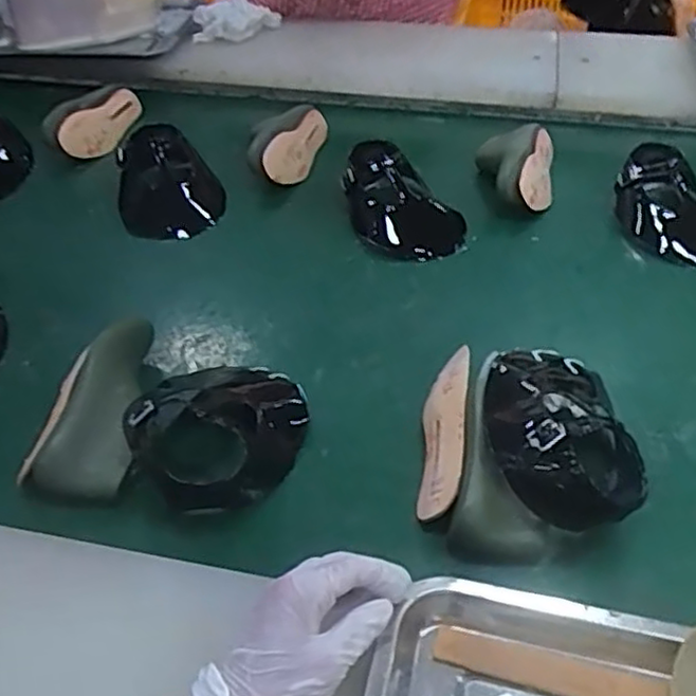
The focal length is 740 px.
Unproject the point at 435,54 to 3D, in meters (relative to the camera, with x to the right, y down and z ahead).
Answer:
(0.150, -0.505, 1.265)

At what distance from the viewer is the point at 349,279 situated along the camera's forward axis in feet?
2.75

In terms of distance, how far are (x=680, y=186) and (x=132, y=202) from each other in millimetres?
682

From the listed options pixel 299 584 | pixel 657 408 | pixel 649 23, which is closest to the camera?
pixel 299 584

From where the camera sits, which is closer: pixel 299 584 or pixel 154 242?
pixel 299 584

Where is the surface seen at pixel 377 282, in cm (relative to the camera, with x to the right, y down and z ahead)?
(3.3, -7.4, 83.3)

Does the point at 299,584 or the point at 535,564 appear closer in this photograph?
the point at 299,584

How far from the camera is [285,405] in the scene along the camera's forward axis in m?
0.69

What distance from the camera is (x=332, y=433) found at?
668mm

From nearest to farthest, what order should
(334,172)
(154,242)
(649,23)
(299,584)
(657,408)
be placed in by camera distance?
1. (299,584)
2. (657,408)
3. (154,242)
4. (334,172)
5. (649,23)

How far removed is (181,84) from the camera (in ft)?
4.16

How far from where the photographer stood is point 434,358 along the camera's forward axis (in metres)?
0.72

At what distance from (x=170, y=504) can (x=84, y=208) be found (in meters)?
0.55

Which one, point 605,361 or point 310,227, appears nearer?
point 605,361

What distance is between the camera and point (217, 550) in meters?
0.58

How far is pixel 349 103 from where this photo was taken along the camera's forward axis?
1.21 m

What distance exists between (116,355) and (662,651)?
486 mm

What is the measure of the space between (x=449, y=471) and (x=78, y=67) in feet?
3.52

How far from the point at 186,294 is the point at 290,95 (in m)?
0.54

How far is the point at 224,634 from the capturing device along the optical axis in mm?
478

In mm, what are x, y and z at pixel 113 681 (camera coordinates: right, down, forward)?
(-150, 213, 470)

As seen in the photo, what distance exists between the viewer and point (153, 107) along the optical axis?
131.4 centimetres

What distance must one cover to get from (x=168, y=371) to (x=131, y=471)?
13.1 cm
